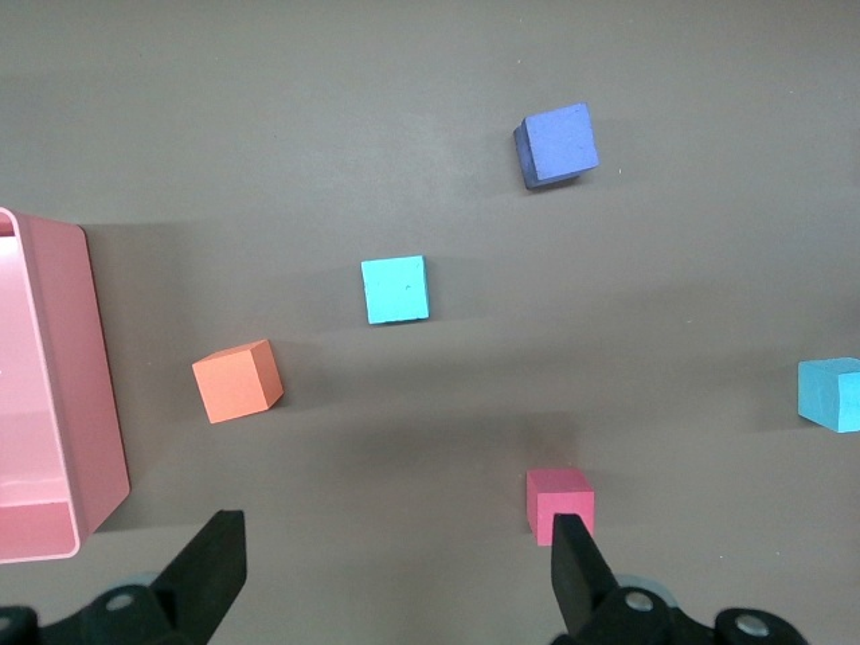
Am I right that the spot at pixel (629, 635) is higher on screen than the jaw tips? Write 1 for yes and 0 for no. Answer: 0
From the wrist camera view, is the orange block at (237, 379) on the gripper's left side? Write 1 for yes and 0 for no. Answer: 1
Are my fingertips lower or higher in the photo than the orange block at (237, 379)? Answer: Lower
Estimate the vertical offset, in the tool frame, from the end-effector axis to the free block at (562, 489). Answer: 13.8 centimeters down
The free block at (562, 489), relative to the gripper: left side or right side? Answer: Right
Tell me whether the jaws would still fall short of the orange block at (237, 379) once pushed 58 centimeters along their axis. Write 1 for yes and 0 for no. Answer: 0
